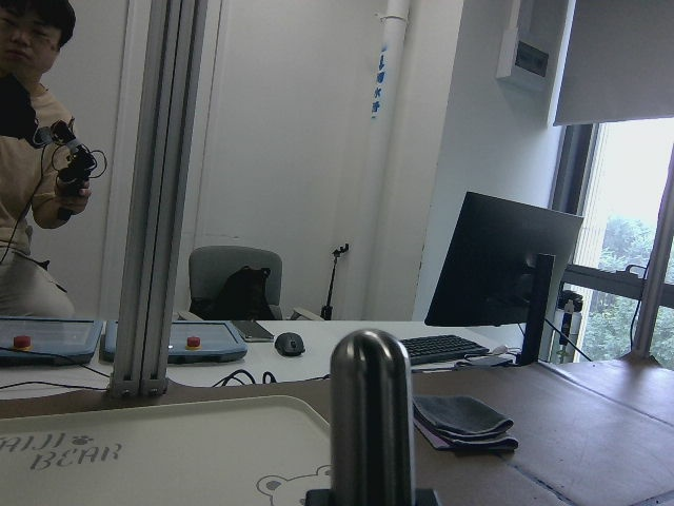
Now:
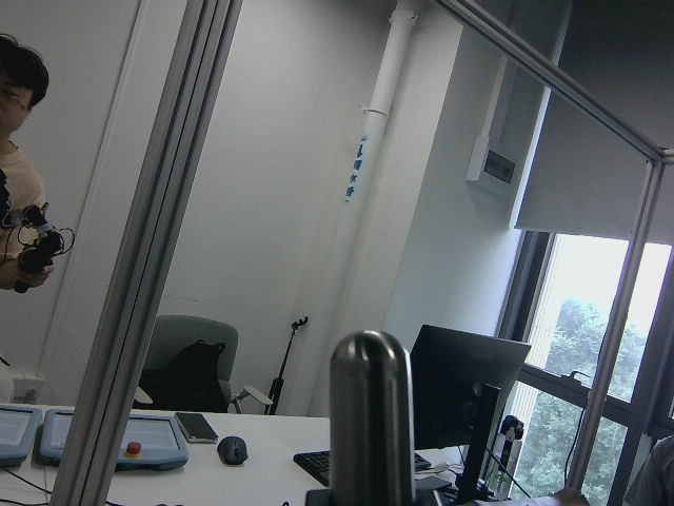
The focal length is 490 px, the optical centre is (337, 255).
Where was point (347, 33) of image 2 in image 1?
out of view
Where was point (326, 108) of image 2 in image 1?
[342, 23]
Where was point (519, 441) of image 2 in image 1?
[579, 314]
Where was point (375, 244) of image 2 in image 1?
[408, 157]
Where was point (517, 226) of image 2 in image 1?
[556, 122]
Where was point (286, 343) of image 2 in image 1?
[330, 270]
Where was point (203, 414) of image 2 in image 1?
[257, 321]
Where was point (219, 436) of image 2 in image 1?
[275, 335]
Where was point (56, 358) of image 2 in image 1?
[112, 304]
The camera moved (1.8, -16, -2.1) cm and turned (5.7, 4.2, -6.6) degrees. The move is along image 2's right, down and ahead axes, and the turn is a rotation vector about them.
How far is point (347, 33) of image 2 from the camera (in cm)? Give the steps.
Same point in image 1: out of view, so can't triangulate
Depth by eye ≈ 306.0 cm
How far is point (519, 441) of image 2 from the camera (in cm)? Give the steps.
Same point in image 1: (579, 314)
Lens distortion: small
With the camera's turn undone = (579, 314) rotated by (-5.7, -4.2, 6.6) degrees = (529, 387)
Shift in y = 387 − 441 = -54 px
Pixels from centre = 387 − 255 = 132 px
Depth = (focal length × move down − pixels from centre × move ahead) ÷ shift = (490 × (-16) − 132 × (-2.1)) ÷ (-54) = (-7840 − (-277.2)) ÷ (-54) = -7562.8 ÷ (-54) = 140.1 cm
